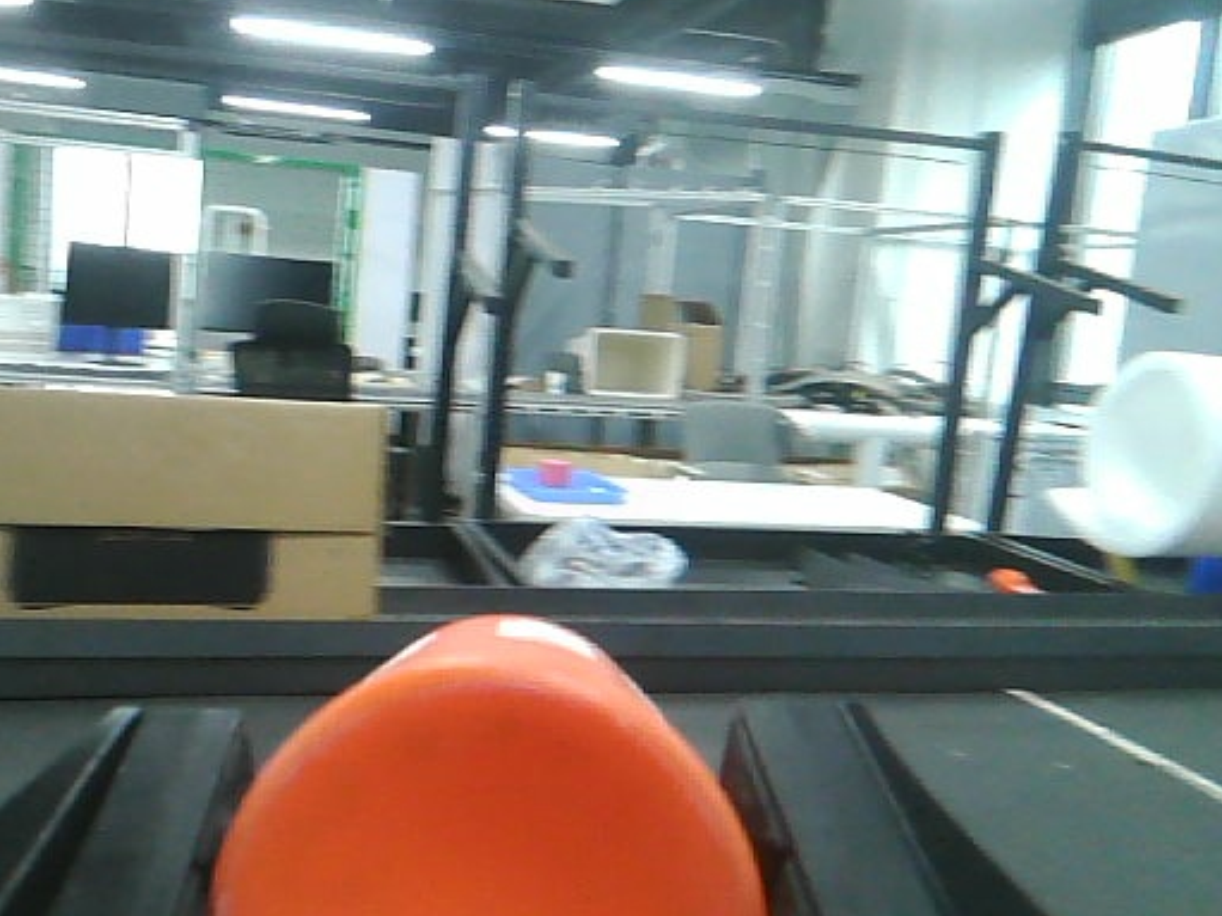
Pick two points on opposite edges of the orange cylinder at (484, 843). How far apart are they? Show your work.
Physical size ≈ 4.1 cm
Opposite edges: (223, 843), (749, 843)
Size in the image = 749 - 223 = 526 px
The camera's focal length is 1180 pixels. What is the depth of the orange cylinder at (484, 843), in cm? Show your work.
Depth = focal length × physical size / size in the image = 1180 × 4.1 / 526 = 9.2 cm
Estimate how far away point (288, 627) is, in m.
1.129
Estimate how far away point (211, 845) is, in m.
0.093
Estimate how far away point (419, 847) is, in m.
0.091
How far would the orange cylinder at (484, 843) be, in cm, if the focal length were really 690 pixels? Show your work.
Depth = focal length × physical size / size in the image = 690 × 4.1 / 526 = 5.4 cm
